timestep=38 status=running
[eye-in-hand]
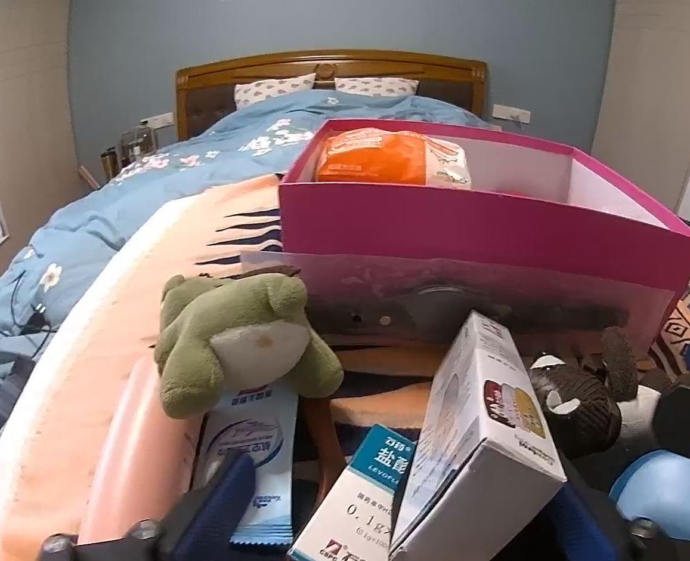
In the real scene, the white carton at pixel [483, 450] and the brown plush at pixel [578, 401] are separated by 9.5 centimeters, point to point.
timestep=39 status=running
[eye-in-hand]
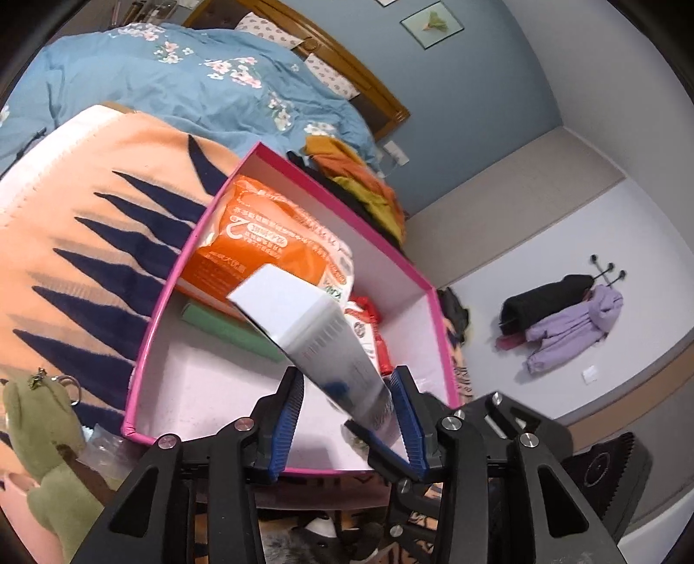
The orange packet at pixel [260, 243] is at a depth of 15.9 centimeters.
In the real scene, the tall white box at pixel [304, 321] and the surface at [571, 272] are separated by 184.2 centimeters, point to point.
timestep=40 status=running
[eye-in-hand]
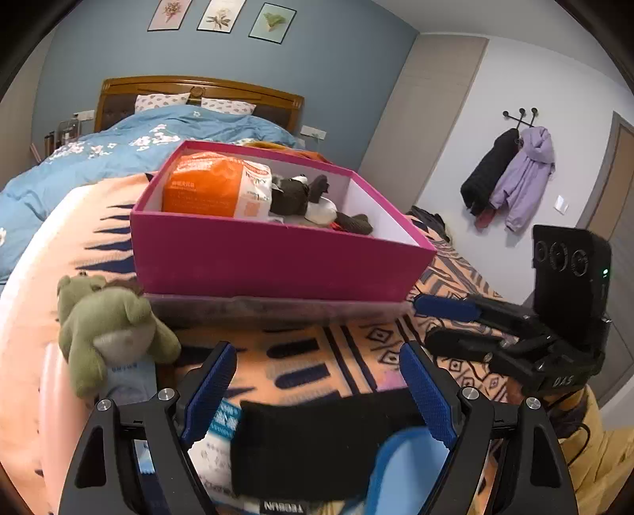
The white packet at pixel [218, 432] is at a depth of 11.2 centimeters.
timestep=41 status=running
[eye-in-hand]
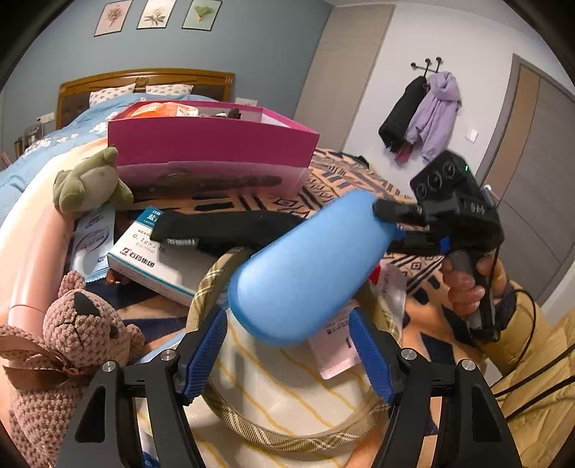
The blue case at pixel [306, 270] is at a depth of 12.3 centimeters.
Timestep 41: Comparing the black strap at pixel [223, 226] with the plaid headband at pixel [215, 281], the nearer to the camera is the plaid headband.
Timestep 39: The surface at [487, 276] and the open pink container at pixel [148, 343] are 192.5 centimeters apart.
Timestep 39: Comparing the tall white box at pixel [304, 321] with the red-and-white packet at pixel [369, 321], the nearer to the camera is the tall white box.
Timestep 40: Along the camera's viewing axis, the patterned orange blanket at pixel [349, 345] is 24.8 centimeters out.
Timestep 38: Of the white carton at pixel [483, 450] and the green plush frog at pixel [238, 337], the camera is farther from the green plush frog.
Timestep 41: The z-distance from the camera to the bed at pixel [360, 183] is 53.7 centimeters.
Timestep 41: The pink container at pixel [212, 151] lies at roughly 24.3 centimeters from the camera.
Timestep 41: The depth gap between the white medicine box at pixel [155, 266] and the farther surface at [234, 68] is 142.1 centimeters.
